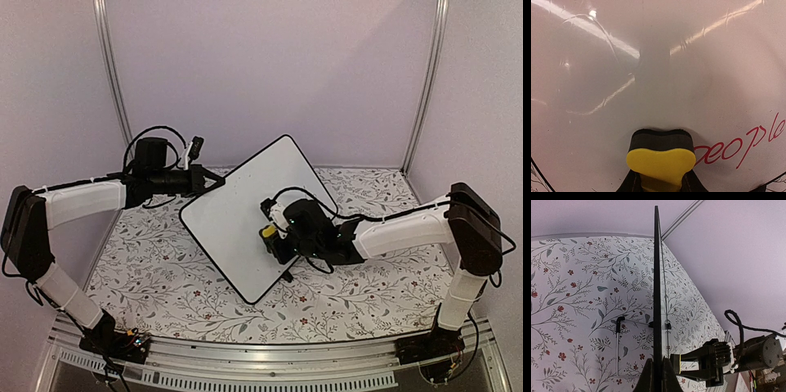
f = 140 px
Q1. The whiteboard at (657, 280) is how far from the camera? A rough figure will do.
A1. 0.13 meters or so.

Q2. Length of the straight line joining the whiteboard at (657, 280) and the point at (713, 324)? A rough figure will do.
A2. They're about 0.66 meters apart.

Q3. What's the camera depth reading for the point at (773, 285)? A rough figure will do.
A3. The point at (773, 285) sits about 0.53 meters away.

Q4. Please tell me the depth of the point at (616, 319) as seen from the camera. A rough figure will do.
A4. Around 0.34 meters.

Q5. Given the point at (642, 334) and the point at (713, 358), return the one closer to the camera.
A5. The point at (713, 358), by the look of it.

